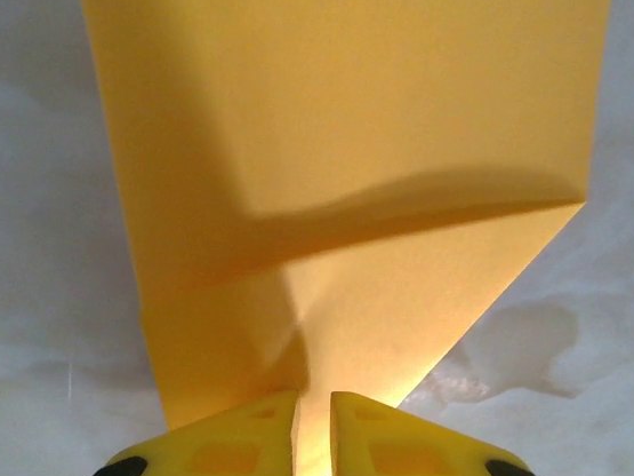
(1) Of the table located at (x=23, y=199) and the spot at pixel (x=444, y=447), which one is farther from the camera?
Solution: The table located at (x=23, y=199).
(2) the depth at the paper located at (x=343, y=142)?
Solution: That's 9.1 cm.
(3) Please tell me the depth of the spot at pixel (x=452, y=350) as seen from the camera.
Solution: Maybe 10.7 cm.
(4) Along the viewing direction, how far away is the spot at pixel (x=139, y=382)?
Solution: It's about 10.0 cm away.
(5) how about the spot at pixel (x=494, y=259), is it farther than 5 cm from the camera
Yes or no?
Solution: Yes
